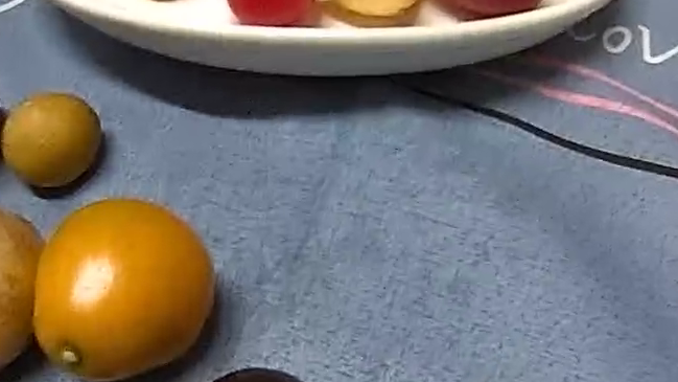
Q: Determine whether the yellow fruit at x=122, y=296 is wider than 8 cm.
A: No
